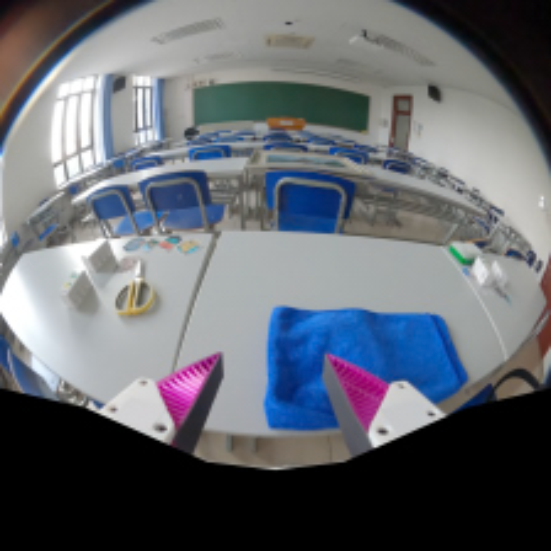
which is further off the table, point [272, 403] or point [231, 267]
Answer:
point [272, 403]
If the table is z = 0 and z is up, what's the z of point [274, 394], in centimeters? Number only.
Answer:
2.8
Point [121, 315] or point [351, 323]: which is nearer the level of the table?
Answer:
point [121, 315]
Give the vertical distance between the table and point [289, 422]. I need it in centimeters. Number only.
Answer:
2.0
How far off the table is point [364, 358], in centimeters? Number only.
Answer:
2.8
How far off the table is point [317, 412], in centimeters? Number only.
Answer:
2.2
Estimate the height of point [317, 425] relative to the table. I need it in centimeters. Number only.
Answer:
1.7
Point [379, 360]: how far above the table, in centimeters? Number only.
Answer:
2.8
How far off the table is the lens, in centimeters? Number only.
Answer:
24.7
